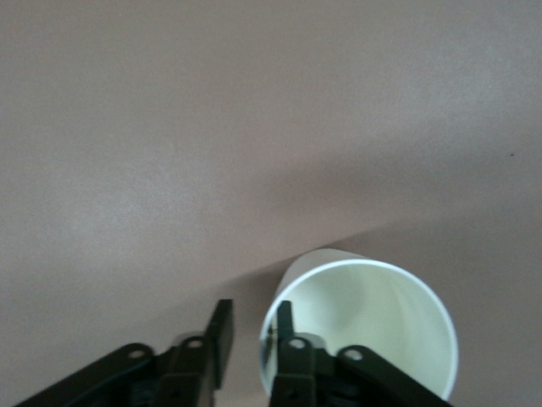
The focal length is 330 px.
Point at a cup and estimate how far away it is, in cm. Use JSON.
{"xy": [351, 298], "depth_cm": 20.3}
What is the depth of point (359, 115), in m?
0.204
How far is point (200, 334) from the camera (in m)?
0.128
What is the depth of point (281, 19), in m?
0.201
